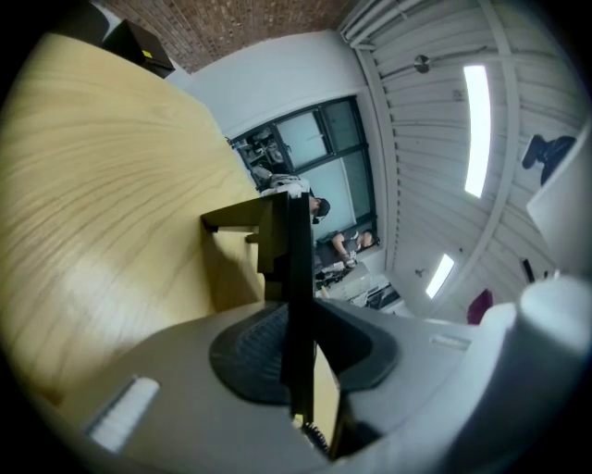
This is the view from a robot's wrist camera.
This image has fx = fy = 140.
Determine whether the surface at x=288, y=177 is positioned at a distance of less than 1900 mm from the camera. Yes.
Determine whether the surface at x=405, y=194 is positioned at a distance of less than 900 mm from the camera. No.
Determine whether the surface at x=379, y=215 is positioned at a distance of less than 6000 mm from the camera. Yes.
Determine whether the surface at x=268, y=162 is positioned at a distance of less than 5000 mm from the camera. Yes.
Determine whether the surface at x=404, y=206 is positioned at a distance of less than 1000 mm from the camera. No.
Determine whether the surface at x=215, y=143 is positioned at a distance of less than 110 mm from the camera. No.
